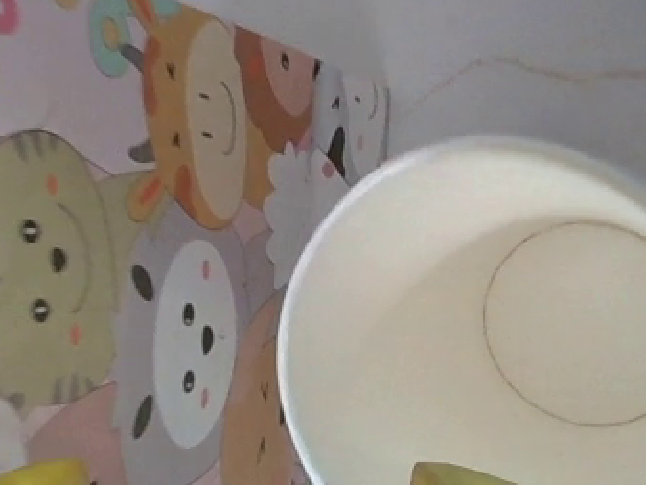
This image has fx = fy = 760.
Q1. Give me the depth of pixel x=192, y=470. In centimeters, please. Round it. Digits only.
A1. 19

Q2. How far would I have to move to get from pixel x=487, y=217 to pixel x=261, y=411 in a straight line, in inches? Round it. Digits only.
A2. 3

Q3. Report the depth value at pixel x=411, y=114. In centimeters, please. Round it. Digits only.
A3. 30

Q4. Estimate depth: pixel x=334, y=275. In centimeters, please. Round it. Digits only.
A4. 17

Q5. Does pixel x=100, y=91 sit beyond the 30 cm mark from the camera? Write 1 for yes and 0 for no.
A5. 0

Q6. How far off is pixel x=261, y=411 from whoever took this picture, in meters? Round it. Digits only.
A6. 0.23

